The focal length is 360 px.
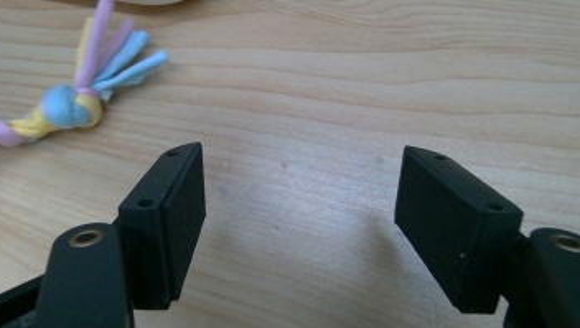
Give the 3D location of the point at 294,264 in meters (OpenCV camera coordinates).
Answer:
(0.001, 0.031, 0.109)

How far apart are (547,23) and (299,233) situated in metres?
0.14

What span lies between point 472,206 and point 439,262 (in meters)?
0.02

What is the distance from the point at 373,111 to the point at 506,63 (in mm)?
61

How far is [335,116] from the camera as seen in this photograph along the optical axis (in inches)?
5.27

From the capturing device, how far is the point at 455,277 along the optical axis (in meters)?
0.08

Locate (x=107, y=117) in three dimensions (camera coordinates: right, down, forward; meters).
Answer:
(-0.069, -0.017, 0.131)

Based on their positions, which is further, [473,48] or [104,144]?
[473,48]

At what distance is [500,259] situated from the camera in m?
0.07

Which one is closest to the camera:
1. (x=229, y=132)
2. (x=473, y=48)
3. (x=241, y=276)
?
(x=241, y=276)

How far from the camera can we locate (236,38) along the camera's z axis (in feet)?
0.49

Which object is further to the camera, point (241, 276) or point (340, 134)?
point (340, 134)

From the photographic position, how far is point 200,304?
103 mm

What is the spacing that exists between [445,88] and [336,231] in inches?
2.89

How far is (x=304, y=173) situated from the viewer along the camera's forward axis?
12.3 cm

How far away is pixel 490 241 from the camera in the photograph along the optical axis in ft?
0.23

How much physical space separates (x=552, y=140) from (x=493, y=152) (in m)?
0.02

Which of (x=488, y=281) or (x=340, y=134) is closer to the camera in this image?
(x=488, y=281)

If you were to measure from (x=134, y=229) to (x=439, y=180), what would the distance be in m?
0.07

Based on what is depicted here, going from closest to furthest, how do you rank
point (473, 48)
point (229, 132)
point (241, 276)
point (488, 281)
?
point (488, 281) < point (241, 276) < point (229, 132) < point (473, 48)

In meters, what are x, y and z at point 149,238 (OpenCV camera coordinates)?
(-0.027, 0.014, 0.067)

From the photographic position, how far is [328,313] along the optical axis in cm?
10.3

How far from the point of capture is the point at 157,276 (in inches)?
2.74
